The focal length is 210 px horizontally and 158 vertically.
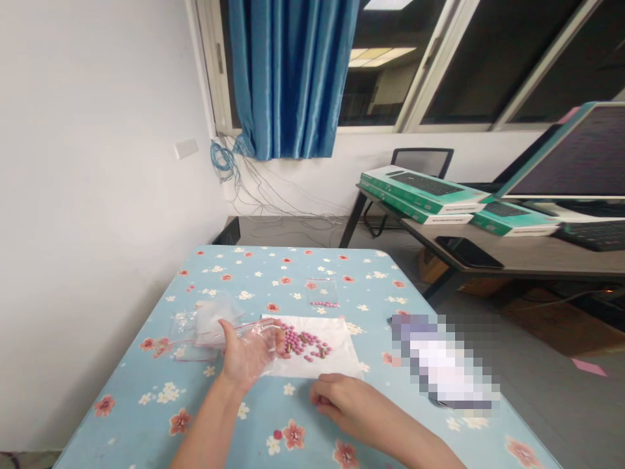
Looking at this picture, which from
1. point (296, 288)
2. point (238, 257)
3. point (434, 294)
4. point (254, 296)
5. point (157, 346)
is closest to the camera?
point (157, 346)

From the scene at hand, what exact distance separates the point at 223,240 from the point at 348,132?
63.68 inches

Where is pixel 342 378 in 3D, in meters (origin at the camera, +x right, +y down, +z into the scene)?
(0.037, 0.260, 0.298)

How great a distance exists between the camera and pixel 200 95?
1.238 metres

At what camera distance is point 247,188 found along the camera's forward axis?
1.967 m

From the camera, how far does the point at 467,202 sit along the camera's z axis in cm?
79.4

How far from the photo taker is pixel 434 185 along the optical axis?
0.902 meters

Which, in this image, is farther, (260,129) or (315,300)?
(260,129)

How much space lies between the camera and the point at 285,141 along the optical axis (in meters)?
1.624

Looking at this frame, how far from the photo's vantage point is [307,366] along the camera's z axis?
1.148 feet

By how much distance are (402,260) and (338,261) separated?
124.7cm

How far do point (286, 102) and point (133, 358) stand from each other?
1.909 metres

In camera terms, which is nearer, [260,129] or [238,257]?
[238,257]

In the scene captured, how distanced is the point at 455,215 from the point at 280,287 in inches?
25.38

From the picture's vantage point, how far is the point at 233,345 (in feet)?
0.921

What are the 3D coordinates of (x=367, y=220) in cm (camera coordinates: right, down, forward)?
(54.3, -18.9, 241.8)

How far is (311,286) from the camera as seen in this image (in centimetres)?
52.6

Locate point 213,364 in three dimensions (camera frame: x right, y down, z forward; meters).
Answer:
(-0.163, 0.292, 0.317)

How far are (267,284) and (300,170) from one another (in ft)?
5.741

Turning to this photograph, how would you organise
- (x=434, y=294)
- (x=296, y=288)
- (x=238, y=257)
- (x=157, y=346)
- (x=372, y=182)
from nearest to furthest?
(x=157, y=346), (x=296, y=288), (x=238, y=257), (x=434, y=294), (x=372, y=182)

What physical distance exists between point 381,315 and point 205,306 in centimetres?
37.2

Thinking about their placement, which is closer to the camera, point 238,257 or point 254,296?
point 254,296

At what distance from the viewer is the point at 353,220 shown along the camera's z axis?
52.13 inches
